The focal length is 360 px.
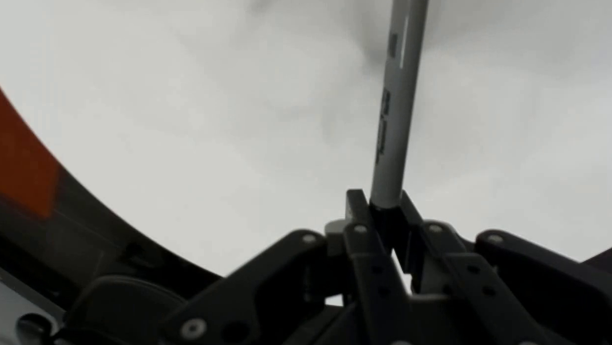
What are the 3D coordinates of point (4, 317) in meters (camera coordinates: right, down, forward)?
(-1.501, 0.719, 1.817)

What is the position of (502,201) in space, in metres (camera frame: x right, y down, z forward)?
(0.158, 0.023, 0.290)

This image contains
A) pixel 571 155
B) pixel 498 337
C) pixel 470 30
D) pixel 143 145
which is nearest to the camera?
pixel 498 337

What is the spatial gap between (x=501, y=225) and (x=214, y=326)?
0.939 ft

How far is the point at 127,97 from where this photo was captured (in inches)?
12.74

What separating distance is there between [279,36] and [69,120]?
234 millimetres

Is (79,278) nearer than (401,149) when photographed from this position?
No

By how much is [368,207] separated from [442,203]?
17.8cm

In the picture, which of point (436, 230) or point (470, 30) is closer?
point (436, 230)

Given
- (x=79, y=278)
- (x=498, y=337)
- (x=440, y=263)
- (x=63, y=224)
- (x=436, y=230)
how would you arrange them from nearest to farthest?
1. (x=498, y=337)
2. (x=440, y=263)
3. (x=436, y=230)
4. (x=63, y=224)
5. (x=79, y=278)

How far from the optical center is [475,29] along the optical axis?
230mm

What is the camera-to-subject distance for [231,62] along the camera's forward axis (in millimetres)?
282

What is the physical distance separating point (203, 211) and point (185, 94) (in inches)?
4.99

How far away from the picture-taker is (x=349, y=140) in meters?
0.293

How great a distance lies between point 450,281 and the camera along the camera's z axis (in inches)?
3.73

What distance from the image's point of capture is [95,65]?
1.027 feet

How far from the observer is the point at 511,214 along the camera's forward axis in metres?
0.294

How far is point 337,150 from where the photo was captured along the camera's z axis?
30.0 centimetres

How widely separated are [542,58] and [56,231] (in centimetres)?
207.9

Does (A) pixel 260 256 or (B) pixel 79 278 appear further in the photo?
(B) pixel 79 278

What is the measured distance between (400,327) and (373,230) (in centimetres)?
5.5

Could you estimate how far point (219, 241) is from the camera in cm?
39.2

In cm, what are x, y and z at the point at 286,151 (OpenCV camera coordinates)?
(-1.7, -1.8, 31.3)
